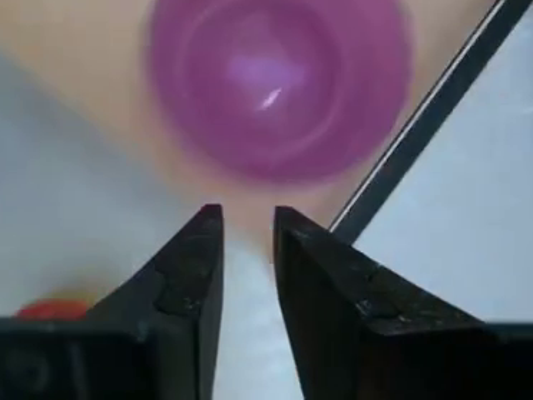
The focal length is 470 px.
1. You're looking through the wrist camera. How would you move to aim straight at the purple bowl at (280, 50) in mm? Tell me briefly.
Adjust 31 millimeters right and 14 millimeters up.
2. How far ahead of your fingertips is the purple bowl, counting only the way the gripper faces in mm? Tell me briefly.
Still 163 millimeters.
